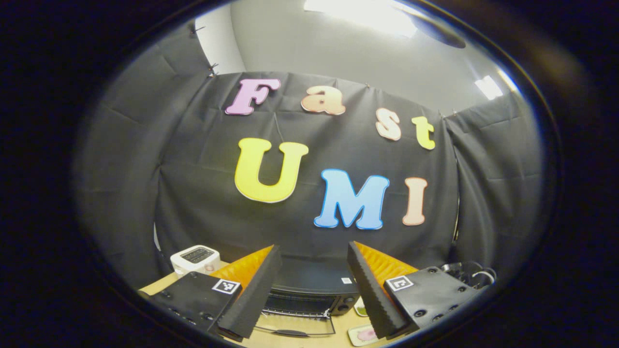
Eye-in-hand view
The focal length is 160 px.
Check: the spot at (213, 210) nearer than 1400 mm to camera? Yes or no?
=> Yes
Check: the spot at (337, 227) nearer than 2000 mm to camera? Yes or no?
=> Yes
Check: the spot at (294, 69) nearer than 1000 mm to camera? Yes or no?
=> No
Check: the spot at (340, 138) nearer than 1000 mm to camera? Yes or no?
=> Yes
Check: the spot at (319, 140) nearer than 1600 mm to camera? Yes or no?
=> Yes
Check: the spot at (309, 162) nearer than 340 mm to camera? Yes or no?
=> No
